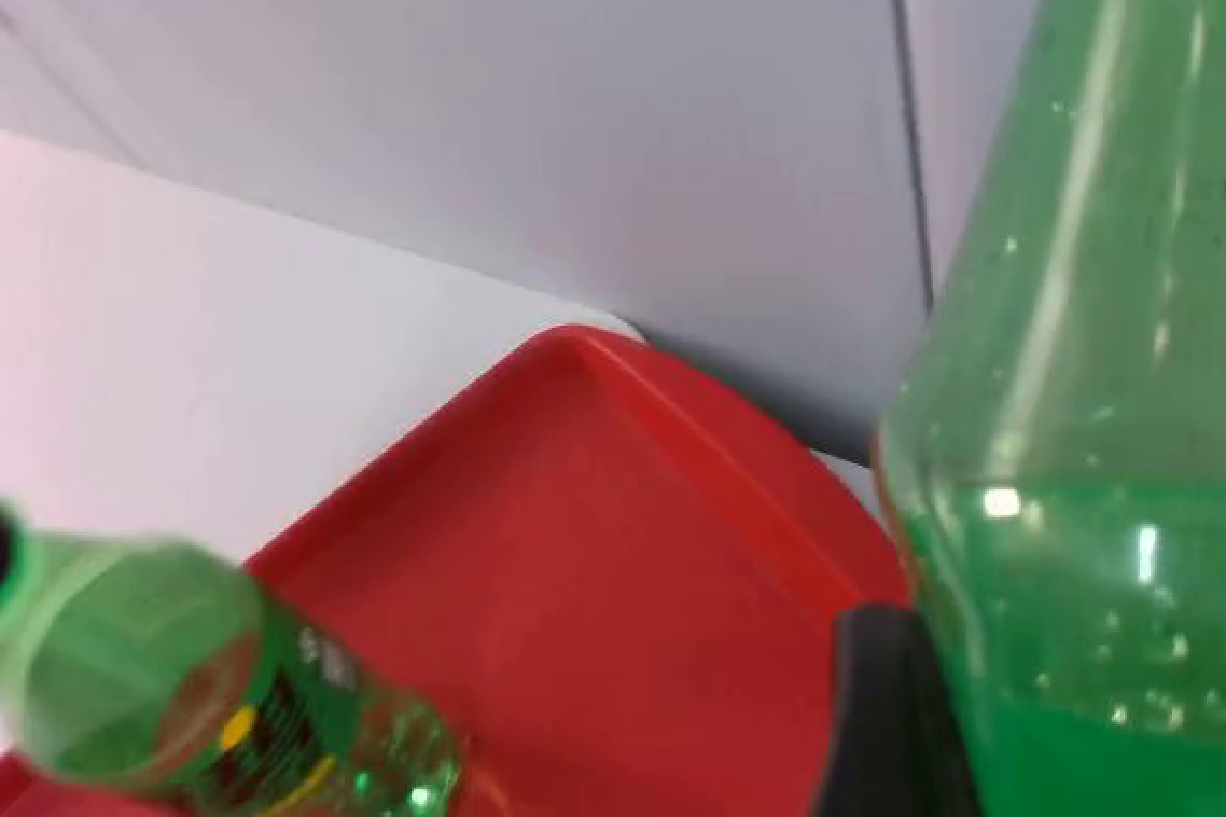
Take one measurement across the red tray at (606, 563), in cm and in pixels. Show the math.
Physical size ≈ 15.3 cm
Edges: (471, 733), (805, 451)
Apparent size = √((805 - 471)² + (733 - 451)²) = 437 px
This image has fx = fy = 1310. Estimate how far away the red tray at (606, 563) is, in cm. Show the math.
Depth = focal length × physical size / apparent size = 1310 × 15.3 / 437 = 45.9 cm
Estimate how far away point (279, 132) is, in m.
0.514
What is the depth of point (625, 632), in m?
0.464
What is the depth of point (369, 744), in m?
0.380
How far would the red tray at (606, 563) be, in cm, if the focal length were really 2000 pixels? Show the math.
Depth = focal length × physical size / apparent size = 2000 × 15.3 / 437 = 70.0 cm
